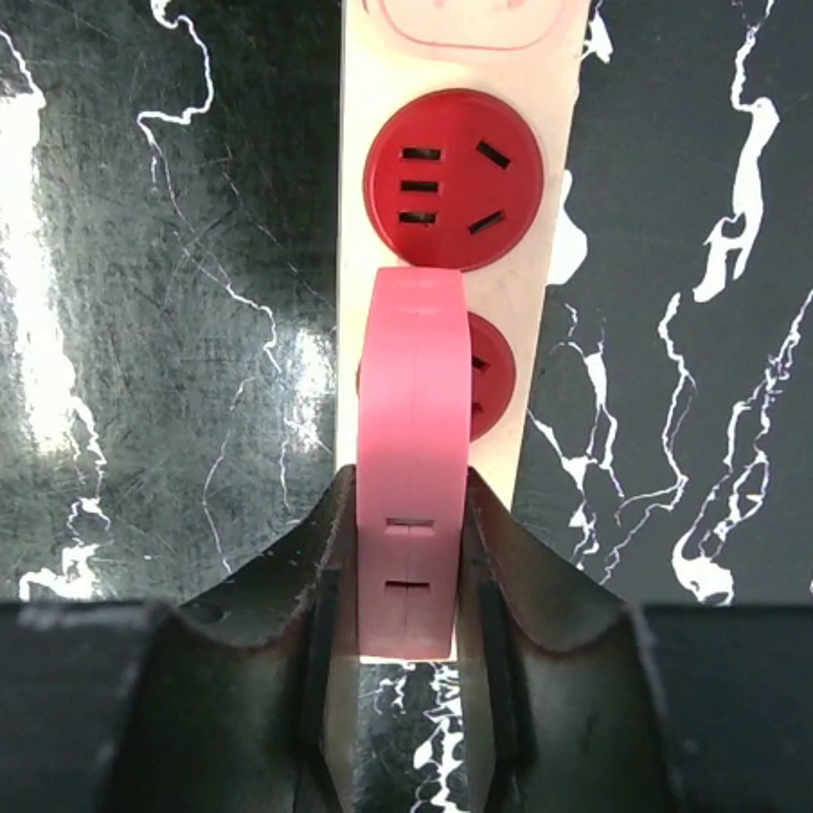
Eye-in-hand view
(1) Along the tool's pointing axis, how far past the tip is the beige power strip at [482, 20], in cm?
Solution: 4.9cm
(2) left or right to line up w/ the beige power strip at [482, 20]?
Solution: Right
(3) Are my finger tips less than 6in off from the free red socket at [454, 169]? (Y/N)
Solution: Y
